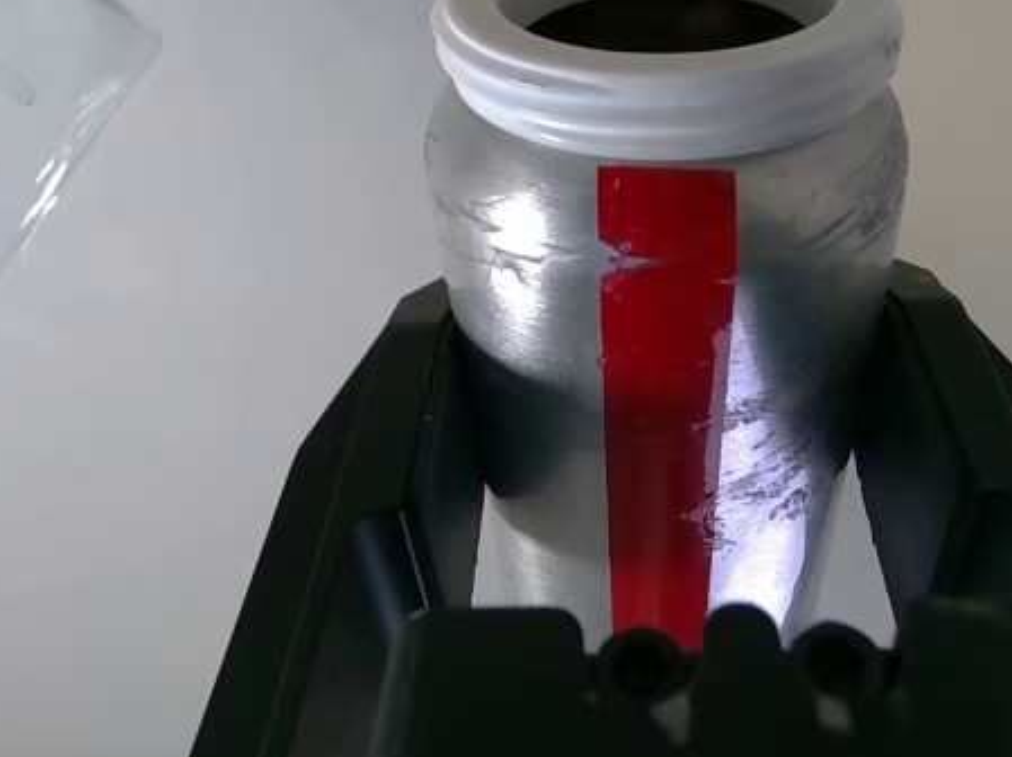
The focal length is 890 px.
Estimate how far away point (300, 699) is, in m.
0.064
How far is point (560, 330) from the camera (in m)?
0.085
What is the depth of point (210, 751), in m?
0.060
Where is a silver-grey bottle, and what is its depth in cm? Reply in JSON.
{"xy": [668, 273], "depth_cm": 7.9}
